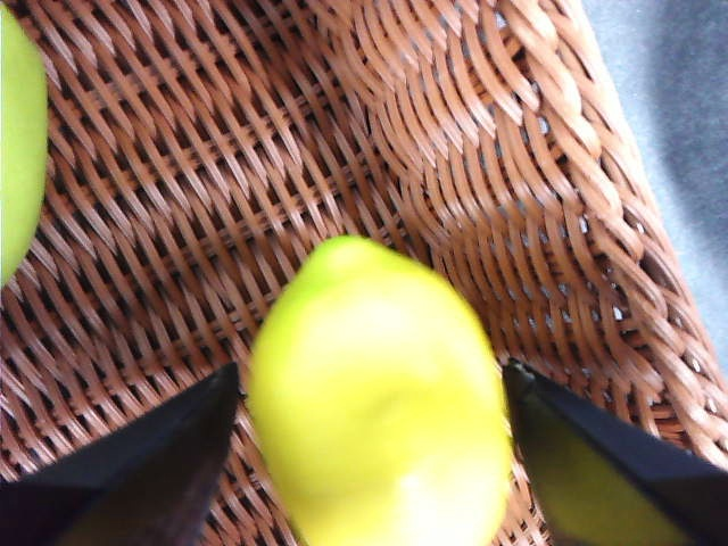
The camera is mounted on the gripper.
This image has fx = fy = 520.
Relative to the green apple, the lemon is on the right in the image.
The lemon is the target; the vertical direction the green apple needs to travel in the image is down.
